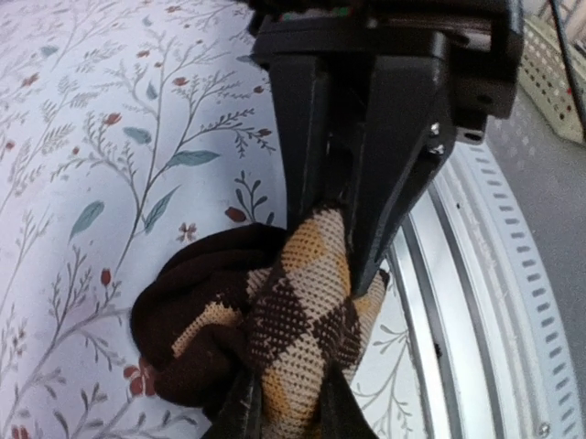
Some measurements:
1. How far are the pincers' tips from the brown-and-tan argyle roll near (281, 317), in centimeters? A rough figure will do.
3 cm
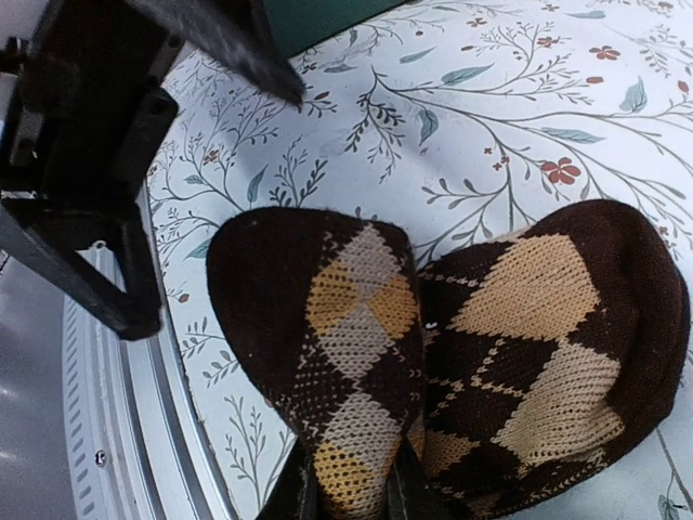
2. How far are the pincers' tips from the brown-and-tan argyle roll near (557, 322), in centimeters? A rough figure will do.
6 cm
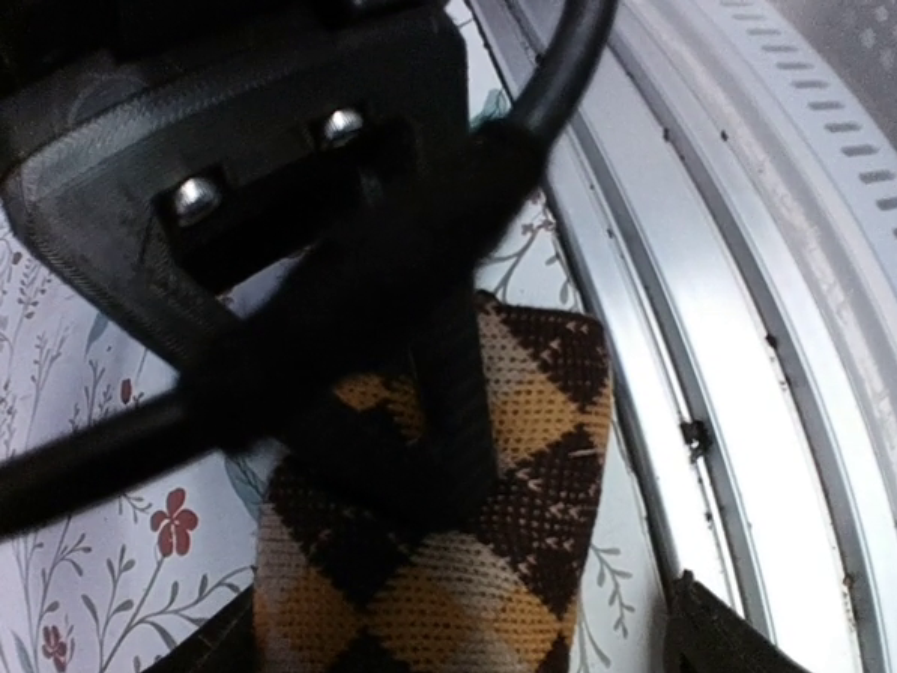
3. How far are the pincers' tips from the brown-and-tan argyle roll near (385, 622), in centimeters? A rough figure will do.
4 cm
